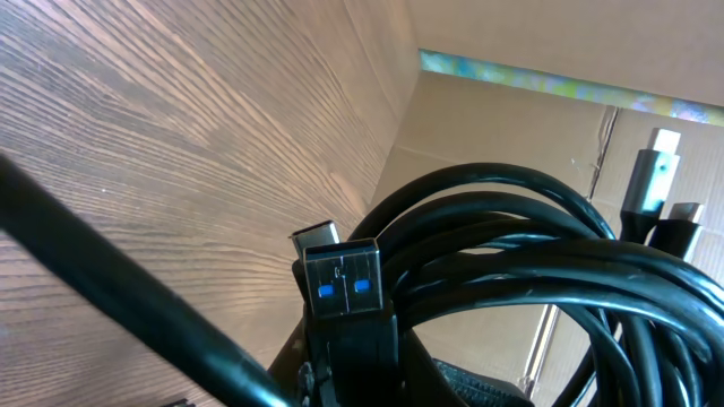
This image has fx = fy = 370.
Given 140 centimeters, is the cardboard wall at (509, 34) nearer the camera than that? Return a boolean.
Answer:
true
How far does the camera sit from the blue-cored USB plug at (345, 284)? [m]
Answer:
Depth: 0.079 meters.
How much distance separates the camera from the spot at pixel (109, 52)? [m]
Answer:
The spot at pixel (109, 52) sits about 0.266 meters away.
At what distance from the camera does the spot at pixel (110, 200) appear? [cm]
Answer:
30.0 centimeters.
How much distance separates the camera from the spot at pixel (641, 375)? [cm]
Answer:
11.2 centimeters.
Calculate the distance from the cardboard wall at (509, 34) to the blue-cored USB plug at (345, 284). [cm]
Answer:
roughly 76.8 centimeters
